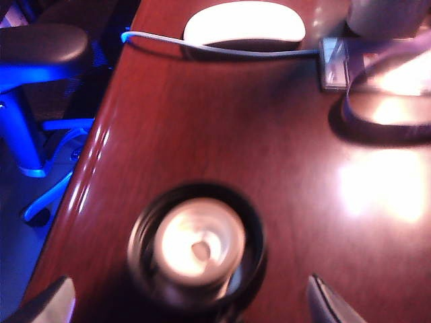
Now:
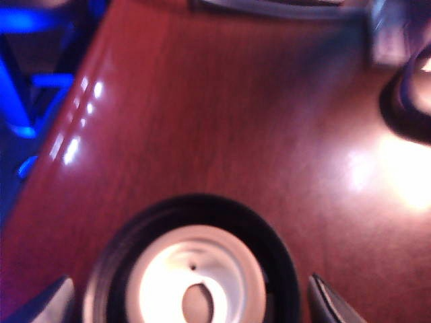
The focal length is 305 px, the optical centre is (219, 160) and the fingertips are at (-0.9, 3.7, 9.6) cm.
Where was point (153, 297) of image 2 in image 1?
[171, 248]
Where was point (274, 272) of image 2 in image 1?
[250, 231]
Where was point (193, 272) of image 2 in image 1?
[196, 234]
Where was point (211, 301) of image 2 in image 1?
[209, 249]
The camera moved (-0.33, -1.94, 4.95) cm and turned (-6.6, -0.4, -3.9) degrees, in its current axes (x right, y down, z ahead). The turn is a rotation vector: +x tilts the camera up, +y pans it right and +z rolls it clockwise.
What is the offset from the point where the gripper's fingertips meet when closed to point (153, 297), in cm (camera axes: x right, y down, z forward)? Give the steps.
In image 1: (171, 248)
Lens distortion: small
Without the rotation = (171, 248) rotated by (6.6, 0.4, 3.9) degrees = (170, 208)
Disparity in y = 208 - 297 = -89 px
Pixels from centre = 208 - 160 = 48 px
Depth = (focal length * move down - pixels from centre * move ahead) / disparity = (305 * (-1.94) - 48 * 4.95) / (-89) = (-591.7 - 237.6) / (-89) = -829.3 / (-89) = 9.3 cm
Right of the camera = (x - centre x) * depth / focal length = (153 - 219) * 9.3 / 305 = -2.0 cm
Down from the camera = (y - centre y) * depth / focal length = (297 - 160) * 9.3 / 305 = 4.2 cm
From the fingertips = (right, down, depth) - fingertips = (-2.0, 4.2, 9.3) - (-0.9, 3.7, 9.6) = (-1.1, 0.5, -0.3) cm
Between the fingers? yes
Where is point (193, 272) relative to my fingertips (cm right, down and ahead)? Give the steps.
In image 1: (196, 234)
Lens distortion: small
Without the rotation = (196, 234) rotated by (6.6, 0.4, 3.9) degrees = (195, 196)
Disparity in y = 196 - 272 = -76 px
Pixels from centre = 196 - 160 = 36 px
Depth = (focal length * move down - pixels from centre * move ahead) / disparity = (305 * (-1.94) - 36 * 4.95) / (-76) = (-591.7 - 178.2) / (-76) = -769.9 / (-76) = 10.1 cm
Right of the camera = (x - centre x) * depth / focal length = (193 - 219) * 10.1 / 305 = -0.9 cm
Down from the camera = (y - centre y) * depth / focal length = (272 - 160) * 10.1 / 305 = 3.7 cm
From the fingertips = (right, down, depth) - fingertips = (-0.9, 3.7, 10.1) - (-0.9, 3.7, 9.6) = (0.0, 0.0, 0.5) cm
Between the fingers? yes
